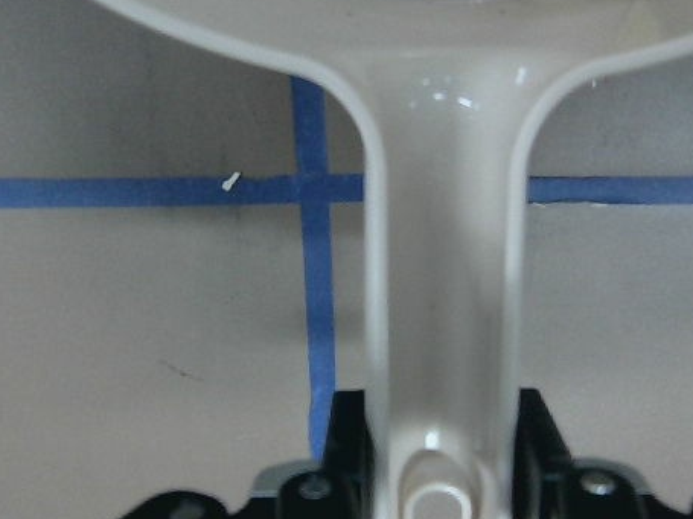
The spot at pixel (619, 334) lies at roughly 25.5 cm from the camera.
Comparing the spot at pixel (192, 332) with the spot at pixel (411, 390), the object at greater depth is the spot at pixel (192, 332).
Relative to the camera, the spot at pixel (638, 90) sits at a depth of 23.4 cm.
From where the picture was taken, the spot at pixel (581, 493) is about 10.3 cm away.
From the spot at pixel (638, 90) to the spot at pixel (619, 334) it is 8.7 cm.
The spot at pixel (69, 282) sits 24.9 cm from the camera.
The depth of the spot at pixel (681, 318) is 25.4 cm.
